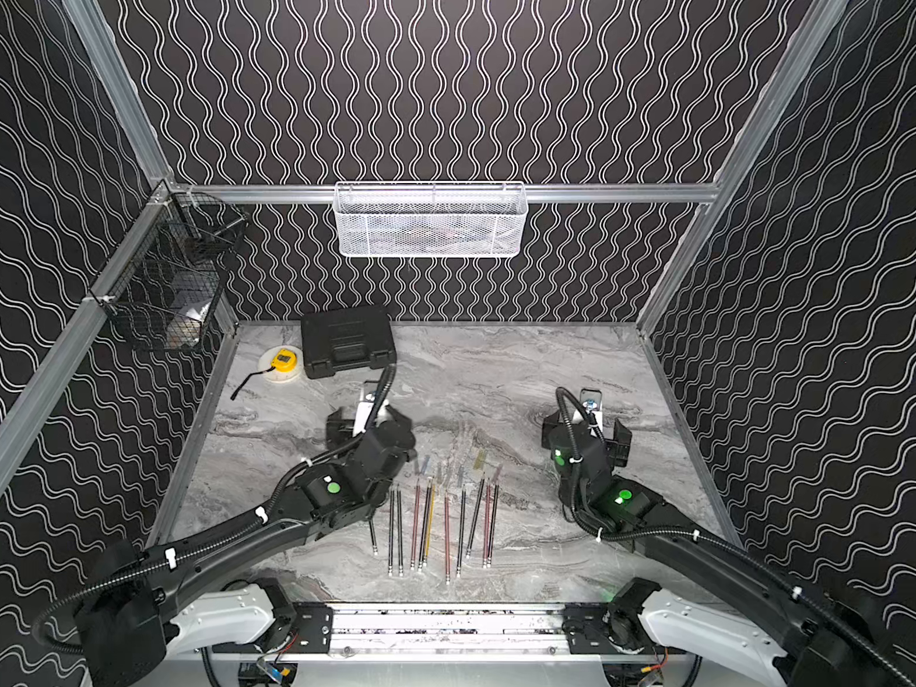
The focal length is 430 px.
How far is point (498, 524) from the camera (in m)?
0.879
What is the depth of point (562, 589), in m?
0.807
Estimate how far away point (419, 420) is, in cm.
103.5
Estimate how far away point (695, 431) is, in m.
1.046
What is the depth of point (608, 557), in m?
0.841
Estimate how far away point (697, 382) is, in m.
1.035
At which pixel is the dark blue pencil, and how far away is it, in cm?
(425, 520), 87.9 cm
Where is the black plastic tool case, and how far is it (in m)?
(332, 340), 1.118 m
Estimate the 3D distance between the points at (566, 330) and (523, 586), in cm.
69.2
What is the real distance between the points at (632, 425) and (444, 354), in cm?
48.8
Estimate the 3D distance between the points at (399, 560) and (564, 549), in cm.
32.5
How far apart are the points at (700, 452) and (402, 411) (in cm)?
71.7
